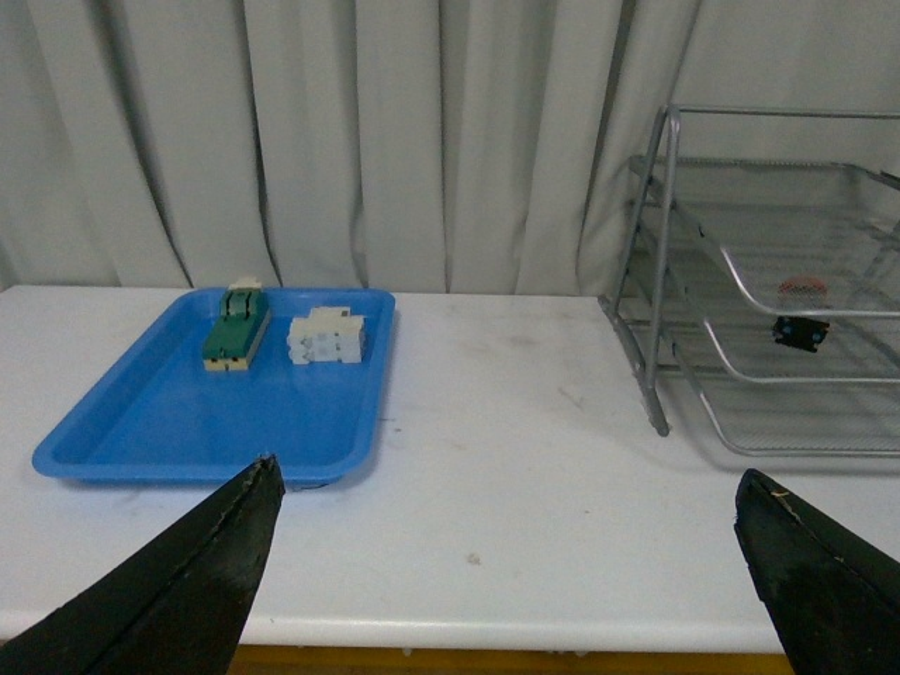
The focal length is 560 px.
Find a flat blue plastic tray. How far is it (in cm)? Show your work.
Location: (155, 423)
Opposite edges: (98, 382), (385, 390)
Span in the image = sqrt((385 - 98)**2 + (390 - 382)**2) = 287 px
True span ~ 27.4 cm
Depth = focal length * true span / span in the image = 560 * 27.4 / 287 = 53.5 cm
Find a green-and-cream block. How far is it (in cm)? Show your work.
Location: (236, 328)
Opposite edges: (217, 320), (261, 338)
Span in the image = sqrt((261 - 217)**2 + (338 - 320)**2) = 48 px
True span ~ 5.3 cm
Depth = focal length * true span / span in the image = 560 * 5.3 / 48 = 61.8 cm
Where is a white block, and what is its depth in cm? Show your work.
Location: (326, 338)
Opposite edges: (288, 336), (363, 336)
Span in the image = 363 - 288 = 75 px
True span ~ 7.8 cm
Depth = focal length * true span / span in the image = 560 * 7.8 / 75 = 58.2 cm
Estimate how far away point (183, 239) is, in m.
0.71
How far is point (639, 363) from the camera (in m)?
0.60
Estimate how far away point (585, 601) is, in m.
0.37
